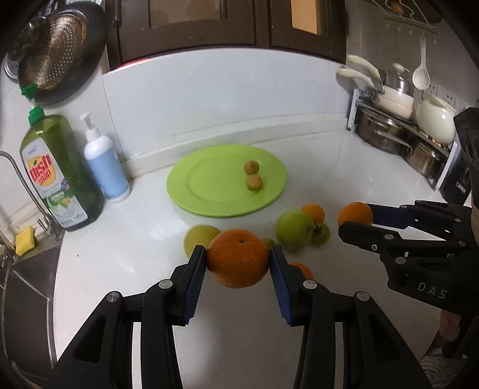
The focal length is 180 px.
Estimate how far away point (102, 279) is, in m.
0.19
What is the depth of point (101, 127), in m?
0.28
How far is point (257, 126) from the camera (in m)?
0.43
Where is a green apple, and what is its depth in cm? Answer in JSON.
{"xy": [293, 224], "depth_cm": 20.4}
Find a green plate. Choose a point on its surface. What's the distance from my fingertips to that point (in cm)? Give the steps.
Where the fingertips would meet: pixel (236, 250), depth ≈ 13.1 cm
Green plate: pixel (207, 182), depth ≈ 33.1 cm
Ahead = object depth − fingertip depth = 33.1 − 13.1 = 20.0 cm
Right of the fingertips ≈ -5.5 cm
Down from the fingertips ≈ -7.1 cm
Straight-line distance = √(ahead² + right² + down²) = √(20.0² + (-5.5)² + (-7.1)²) = 21.9 cm
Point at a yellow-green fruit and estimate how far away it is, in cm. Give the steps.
Pixel: (200, 234)
Edge pixels: (185, 253), (209, 225)
Span in the image = √((209 − 185)² + (253 − 225)²) = 37 px
Real span ≈ 4.2 cm
Depth = focal length × real span ÷ span in the image = 180 × 4.2 ÷ 37 = 20.4 cm
